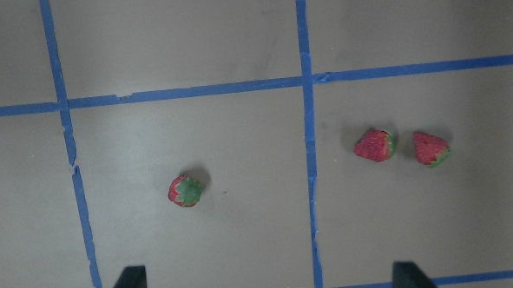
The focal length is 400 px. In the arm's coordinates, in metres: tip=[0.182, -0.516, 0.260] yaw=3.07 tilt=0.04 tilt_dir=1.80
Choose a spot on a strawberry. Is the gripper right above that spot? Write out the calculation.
Strawberry: pixel (377, 144)
Where the gripper would land: (247, 149)
Error right in the image ≈ 0.124 m
Error up in the image ≈ 0.007 m
Image right, in the arm's axes = (cos(yaw), sin(yaw)) = (cos(3.07), sin(3.07)) = (-0.997, 0.072)
Image up, in the arm's axes = (-sin(yaw), cos(yaw)) = (-0.072, -0.997)
Move = error right · image right + error up · image up = 0.124 · (-0.997, 0.072) + 0.007 · (-0.072, -0.997) = (-0.124, 0.002) m
New position = tip + move = (0.182, -0.516) + (-0.124, 0.002) = (0.058, -0.514) m
Length of the move = √((-0.124)² + 0.002²) = 0.124 m
Lined up (within 0.02 m)? 0.124 ≥ 0.02, so no
